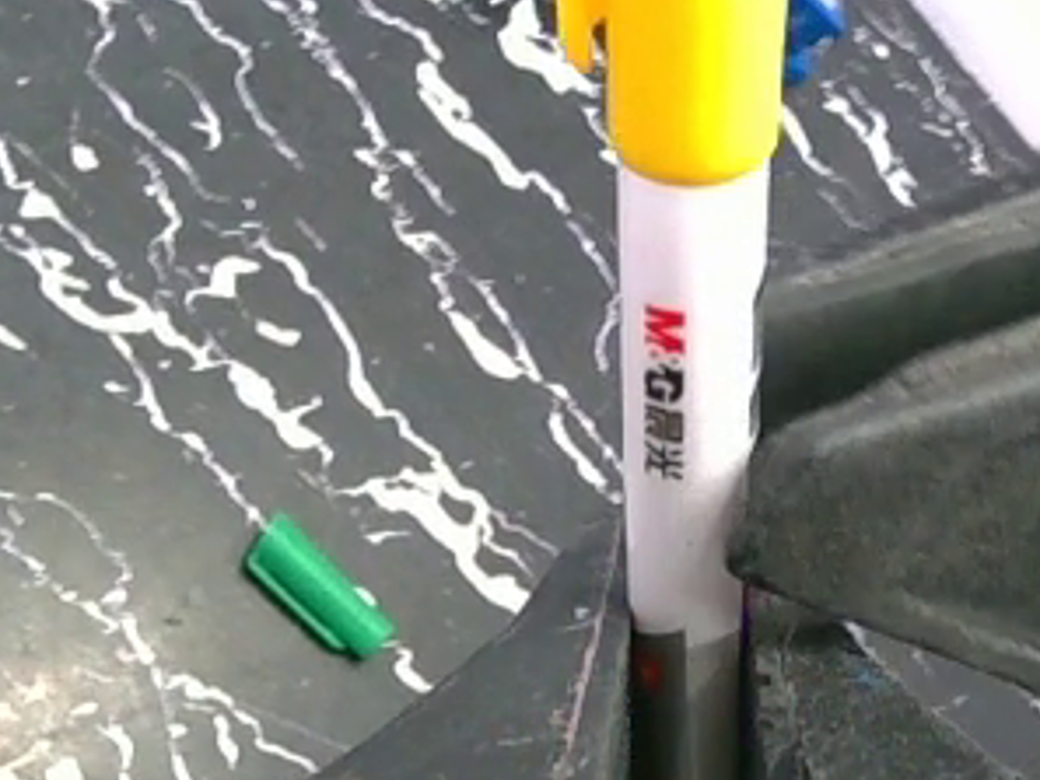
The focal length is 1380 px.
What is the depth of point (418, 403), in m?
0.390
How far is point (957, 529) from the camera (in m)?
0.103
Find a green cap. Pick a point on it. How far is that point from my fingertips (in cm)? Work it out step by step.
Where the fingertips would meet: at (694, 565), depth ~ 14.9 cm
Green cap: at (288, 564), depth ~ 33.5 cm
Ahead = object depth - fingertip depth = 33.5 - 14.9 = 18.6 cm
Right of the fingertips ~ -10.1 cm
Down from the fingertips ~ 2.4 cm
Total distance = sqrt(ahead**2 + right**2 + down**2) = sqrt(18.6**2 + (-10.1)**2 + 2.4**2) = 21.3 cm
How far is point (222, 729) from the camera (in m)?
0.317
